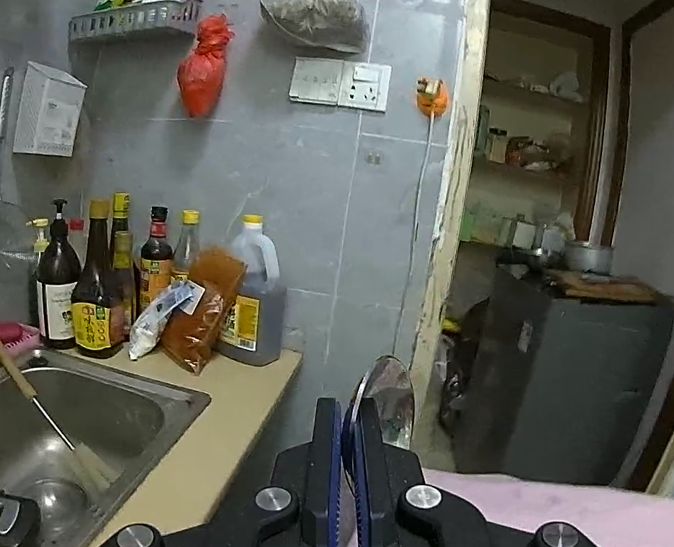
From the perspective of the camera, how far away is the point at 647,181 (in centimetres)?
138.3

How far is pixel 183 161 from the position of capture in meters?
0.792

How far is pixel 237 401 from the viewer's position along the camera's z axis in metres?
0.621

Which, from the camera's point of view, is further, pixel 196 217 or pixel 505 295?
pixel 505 295

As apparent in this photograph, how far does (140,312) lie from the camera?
790 mm

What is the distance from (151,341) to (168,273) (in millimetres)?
137

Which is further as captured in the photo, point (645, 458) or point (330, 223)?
point (645, 458)

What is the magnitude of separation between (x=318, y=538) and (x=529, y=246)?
79.17 inches

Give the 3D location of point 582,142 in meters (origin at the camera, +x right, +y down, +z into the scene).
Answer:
(1.157, -0.637, 1.819)

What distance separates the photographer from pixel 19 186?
0.643 metres

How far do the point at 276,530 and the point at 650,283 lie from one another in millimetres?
1670

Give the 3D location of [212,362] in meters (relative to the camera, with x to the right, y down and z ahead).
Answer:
(-0.215, 0.151, 0.732)

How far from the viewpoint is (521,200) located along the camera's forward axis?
6.484ft

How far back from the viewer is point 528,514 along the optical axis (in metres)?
0.426

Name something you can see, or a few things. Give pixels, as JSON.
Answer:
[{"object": "spoon", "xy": [390, 397]}]

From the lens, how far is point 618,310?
108.3cm

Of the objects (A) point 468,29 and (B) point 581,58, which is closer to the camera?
(A) point 468,29

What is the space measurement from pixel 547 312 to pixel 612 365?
29.3cm
